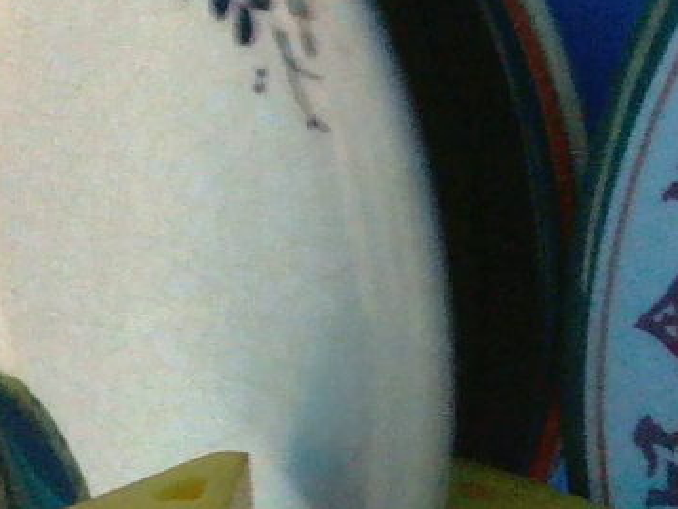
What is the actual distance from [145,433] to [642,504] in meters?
0.076

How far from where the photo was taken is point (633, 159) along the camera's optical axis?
73 millimetres

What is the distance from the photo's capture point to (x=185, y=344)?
112 millimetres

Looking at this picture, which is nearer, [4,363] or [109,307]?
[109,307]

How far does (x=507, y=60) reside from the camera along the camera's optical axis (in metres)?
0.081

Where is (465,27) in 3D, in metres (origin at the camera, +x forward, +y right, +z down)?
(0.081, 0.014, -0.025)

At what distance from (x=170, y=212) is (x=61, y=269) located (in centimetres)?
3.3

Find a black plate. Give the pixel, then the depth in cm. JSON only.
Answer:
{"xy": [469, 130], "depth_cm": 8.3}

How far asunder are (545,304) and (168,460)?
68 millimetres

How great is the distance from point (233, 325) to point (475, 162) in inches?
1.63

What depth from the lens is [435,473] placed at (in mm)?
69

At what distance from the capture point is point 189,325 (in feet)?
0.362

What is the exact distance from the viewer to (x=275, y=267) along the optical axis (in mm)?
97

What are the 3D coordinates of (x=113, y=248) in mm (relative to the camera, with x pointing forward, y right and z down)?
(120, -37, -1)

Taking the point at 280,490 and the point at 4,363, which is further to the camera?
the point at 4,363

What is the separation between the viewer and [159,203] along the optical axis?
11.1cm

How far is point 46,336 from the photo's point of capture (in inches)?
5.37

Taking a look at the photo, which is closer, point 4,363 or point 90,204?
point 90,204
